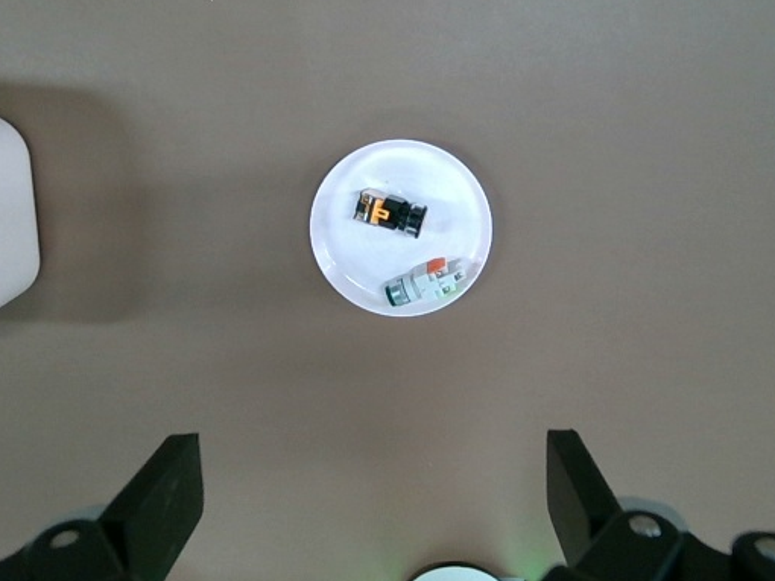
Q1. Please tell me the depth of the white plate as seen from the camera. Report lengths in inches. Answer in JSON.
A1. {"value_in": 24.3}

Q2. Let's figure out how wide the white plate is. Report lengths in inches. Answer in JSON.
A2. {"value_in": 7.3}

